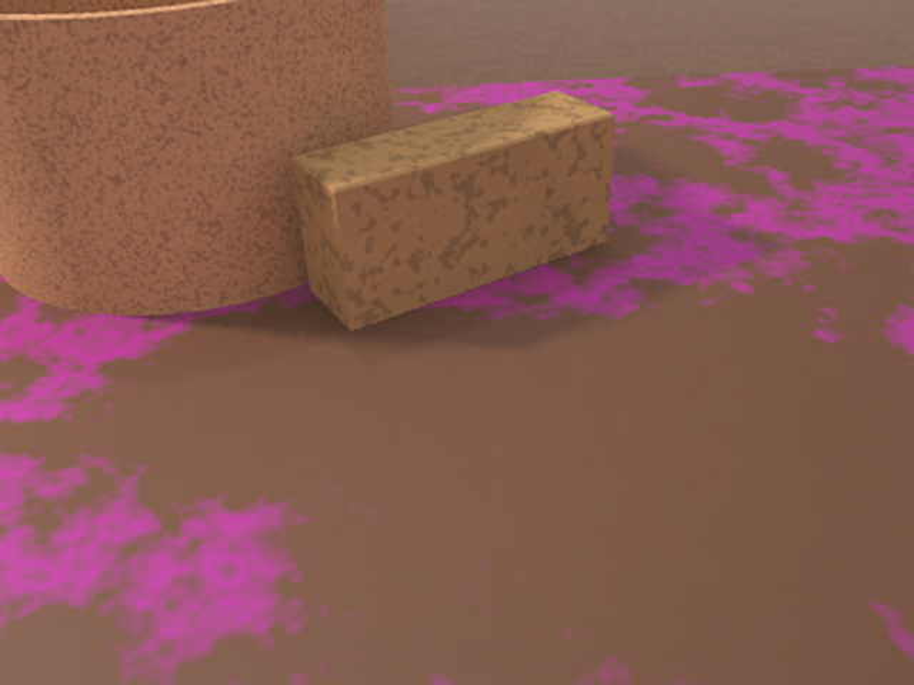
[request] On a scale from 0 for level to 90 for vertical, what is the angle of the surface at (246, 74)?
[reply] 90 deg
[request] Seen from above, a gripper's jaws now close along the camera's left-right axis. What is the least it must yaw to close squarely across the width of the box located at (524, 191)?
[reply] 60 deg
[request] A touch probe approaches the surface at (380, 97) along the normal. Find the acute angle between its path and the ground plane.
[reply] 0 deg
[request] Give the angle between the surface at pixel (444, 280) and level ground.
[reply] 90 deg
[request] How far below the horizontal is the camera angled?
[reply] 34 deg
